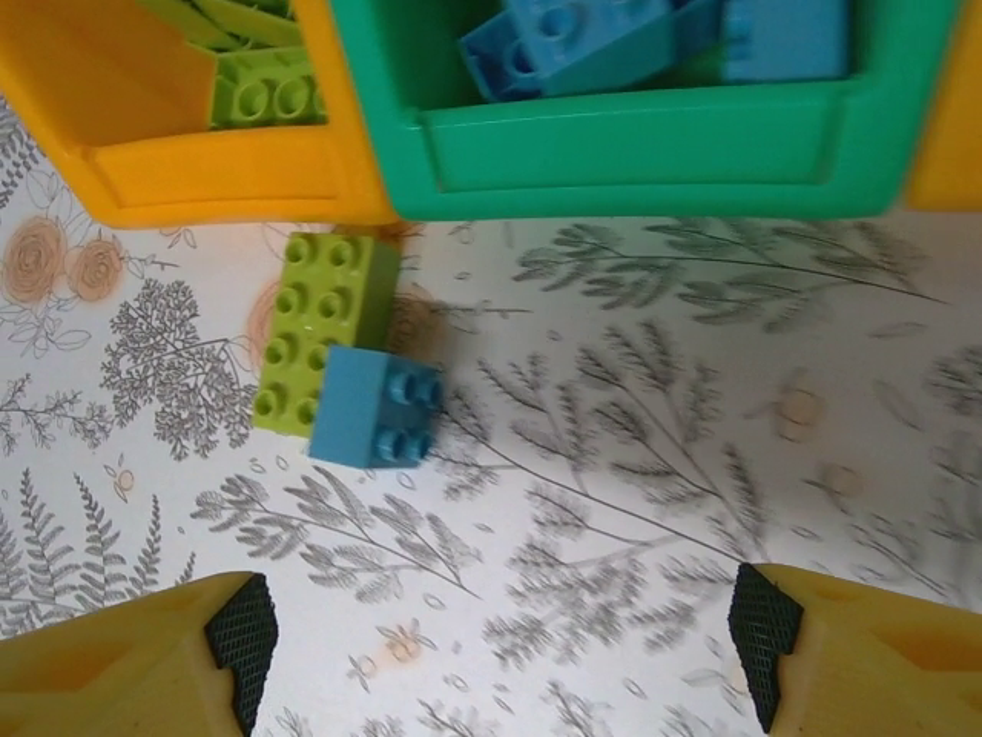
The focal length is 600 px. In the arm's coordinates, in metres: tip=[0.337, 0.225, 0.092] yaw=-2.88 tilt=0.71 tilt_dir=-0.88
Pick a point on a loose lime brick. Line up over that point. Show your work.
Loose lime brick: pixel (324, 323)
Spot straight below the gripper: (596, 547)
Offset right in the image ≈ -0.074 m
Offset up in the image ≈ 0.065 m
Image right, in the arm's axes = (cos(yaw), sin(yaw)) = (cos(-2.88), sin(-2.88)) = (-0.966, -0.259)
Image up, in the arm's axes = (-sin(yaw), cos(yaw)) = (0.259, -0.966)
Move = offset right × image right + offset up × image up = -0.074 × (-0.966, -0.259) + 0.065 × (0.259, -0.966) = (0.088, -0.044) m
Target = tip + move = (0.337, 0.225) + (0.088, -0.044) = (0.425, 0.181) m
Length of the move = √(0.088² + (-0.044)²) = 0.098 m
Lined up before the move (within 0.02 m)? 0.098 ≥ 0.02, so no
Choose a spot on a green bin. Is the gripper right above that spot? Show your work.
Green bin: pixel (645, 154)
Spot straight below the gripper: (596, 547)
Offset right in the image ≈ 0.024 m
Offset up in the image ≈ 0.089 m
Image right, in the arm's axes = (cos(yaw), sin(yaw)) = (cos(-2.88), sin(-2.88)) = (-0.966, -0.259)
Image up, in the arm's axes = (-sin(yaw), cos(yaw)) = (0.259, -0.966)
Move = offset right × image right + offset up × image up = 0.024 × (-0.966, -0.259) + 0.089 × (0.259, -0.966) = (0.000, -0.092) m
Target = tip + move = (0.337, 0.225) + (0.000, -0.092) = (0.337, 0.133) m
Length of the move = √(0.000² + (-0.092)²) = 0.092 m
Lined up (within 0.02 m)? 0.092 ≥ 0.02, so no
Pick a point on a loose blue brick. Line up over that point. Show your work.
Loose blue brick: pixel (376, 403)
Spot straight below the gripper: (596, 547)
Offset right in the image ≈ -0.051 m
Offset up in the image ≈ 0.039 m
Image right, in the arm's axes = (cos(yaw), sin(yaw)) = (cos(-2.88), sin(-2.88)) = (-0.966, -0.259)
Image up, in the arm's axes = (-sin(yaw), cos(yaw)) = (0.259, -0.966)
Move = offset right × image right + offset up × image up = -0.051 × (-0.966, -0.259) + 0.039 × (0.259, -0.966) = (0.059, -0.024) m
Target = tip + move = (0.337, 0.225) + (0.059, -0.024) = (0.396, 0.201) m
Length of the move = √(0.059² + (-0.024)²) = 0.064 m
Lined up before the move (within 0.02 m)? 0.064 ≥ 0.02, so no
